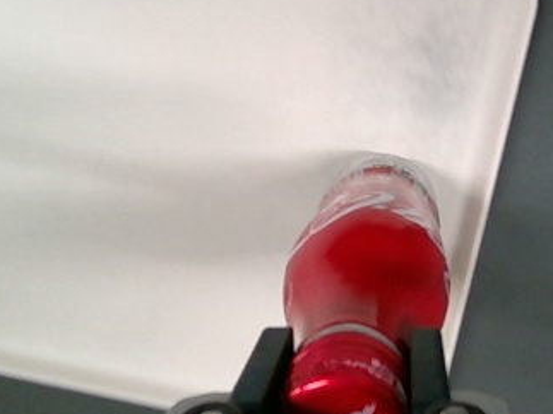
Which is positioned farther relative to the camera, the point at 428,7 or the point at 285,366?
the point at 428,7

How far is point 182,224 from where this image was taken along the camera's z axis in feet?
1.13

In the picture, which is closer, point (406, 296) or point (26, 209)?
point (406, 296)

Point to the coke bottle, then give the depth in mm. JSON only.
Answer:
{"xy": [362, 272], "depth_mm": 173}

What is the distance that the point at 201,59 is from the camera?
32.0 cm

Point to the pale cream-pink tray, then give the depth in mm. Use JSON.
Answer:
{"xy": [86, 122], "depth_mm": 338}

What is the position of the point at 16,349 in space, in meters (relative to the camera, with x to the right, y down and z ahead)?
(-0.133, 0.073, 0.377)

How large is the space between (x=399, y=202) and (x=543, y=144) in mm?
135

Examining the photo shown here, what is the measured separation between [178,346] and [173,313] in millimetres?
18

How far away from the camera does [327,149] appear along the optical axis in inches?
12.71

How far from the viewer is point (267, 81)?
31.8 centimetres

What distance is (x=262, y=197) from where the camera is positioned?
13.17 inches

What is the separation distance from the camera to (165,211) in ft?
1.13

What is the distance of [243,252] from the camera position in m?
0.34

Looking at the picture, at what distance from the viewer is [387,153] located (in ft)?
1.05

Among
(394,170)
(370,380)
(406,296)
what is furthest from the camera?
(394,170)

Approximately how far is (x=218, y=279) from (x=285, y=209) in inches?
2.01

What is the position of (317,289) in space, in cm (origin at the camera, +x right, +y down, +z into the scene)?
(1.1, 2.1, 17.2)

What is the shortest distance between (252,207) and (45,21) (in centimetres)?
13.3
